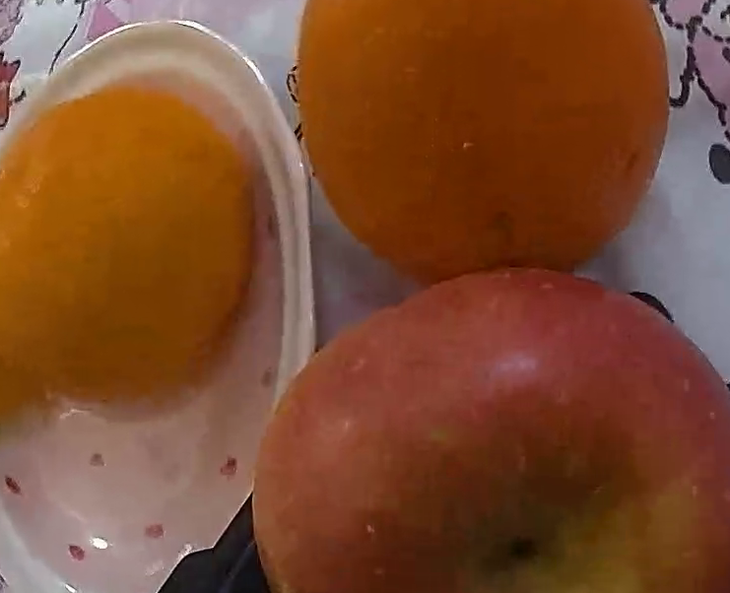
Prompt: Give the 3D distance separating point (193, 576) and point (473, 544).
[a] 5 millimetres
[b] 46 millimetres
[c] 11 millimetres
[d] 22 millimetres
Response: b

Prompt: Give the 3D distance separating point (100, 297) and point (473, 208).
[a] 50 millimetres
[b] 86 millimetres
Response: b

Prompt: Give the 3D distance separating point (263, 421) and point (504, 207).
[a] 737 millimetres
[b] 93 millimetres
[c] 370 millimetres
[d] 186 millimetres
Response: b

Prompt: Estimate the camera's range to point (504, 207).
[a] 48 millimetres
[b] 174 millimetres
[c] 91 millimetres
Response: c

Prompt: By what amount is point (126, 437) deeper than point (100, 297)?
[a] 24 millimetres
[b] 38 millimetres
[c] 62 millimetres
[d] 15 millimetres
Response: c

